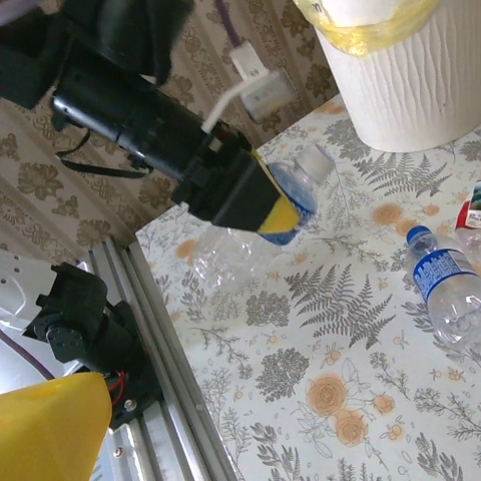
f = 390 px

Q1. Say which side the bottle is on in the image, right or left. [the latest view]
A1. right

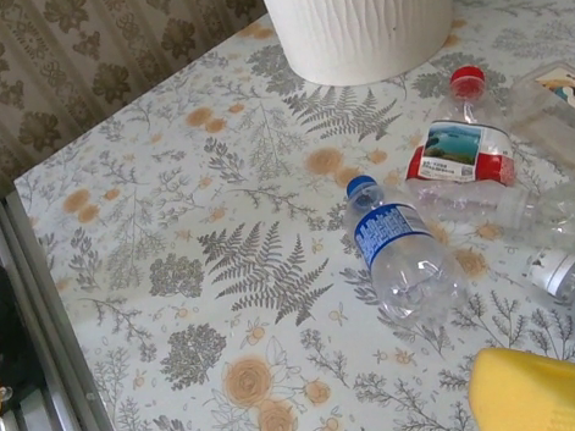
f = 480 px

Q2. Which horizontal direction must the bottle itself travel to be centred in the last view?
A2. left

